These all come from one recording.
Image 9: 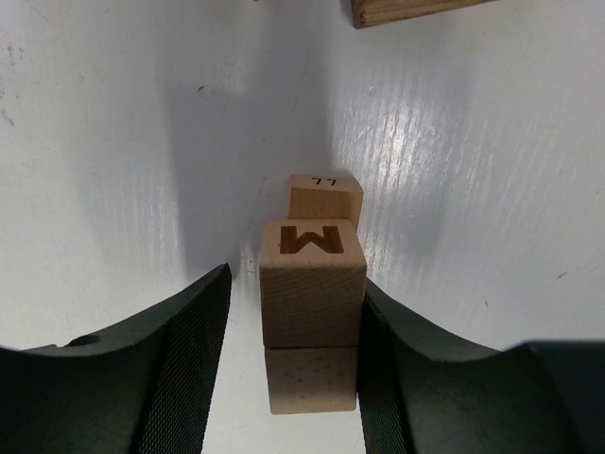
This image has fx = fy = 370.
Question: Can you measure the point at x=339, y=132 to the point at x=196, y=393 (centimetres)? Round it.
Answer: 9cm.

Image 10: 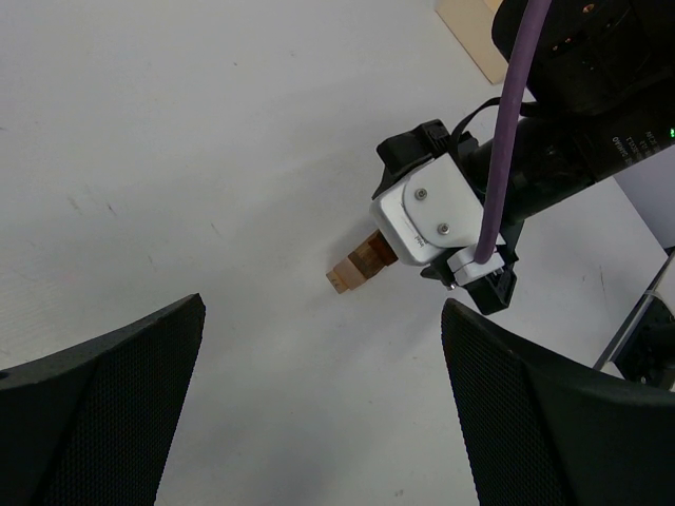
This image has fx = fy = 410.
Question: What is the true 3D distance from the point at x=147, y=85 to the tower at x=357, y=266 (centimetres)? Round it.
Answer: 28cm.

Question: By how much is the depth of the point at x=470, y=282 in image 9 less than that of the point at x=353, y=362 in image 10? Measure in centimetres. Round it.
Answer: 24cm.

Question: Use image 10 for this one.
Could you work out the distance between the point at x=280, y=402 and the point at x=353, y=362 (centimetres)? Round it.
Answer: 8cm.

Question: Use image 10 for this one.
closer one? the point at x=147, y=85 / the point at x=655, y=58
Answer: The point at x=655, y=58.

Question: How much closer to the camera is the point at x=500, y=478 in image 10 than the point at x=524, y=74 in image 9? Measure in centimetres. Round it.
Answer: 3cm.

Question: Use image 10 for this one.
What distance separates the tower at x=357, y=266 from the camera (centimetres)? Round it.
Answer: 39cm.

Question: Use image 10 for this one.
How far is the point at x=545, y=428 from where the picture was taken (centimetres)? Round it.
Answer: 7cm.

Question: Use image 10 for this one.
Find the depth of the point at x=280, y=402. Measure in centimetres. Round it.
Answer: 36cm.

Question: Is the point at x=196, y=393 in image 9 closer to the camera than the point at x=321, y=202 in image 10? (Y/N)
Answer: Y.

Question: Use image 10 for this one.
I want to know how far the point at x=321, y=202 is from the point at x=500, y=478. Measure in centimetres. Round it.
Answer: 38cm.

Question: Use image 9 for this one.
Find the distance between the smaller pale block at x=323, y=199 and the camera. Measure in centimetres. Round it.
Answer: 12cm.

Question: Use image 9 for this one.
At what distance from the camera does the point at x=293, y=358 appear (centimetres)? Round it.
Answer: 11cm.

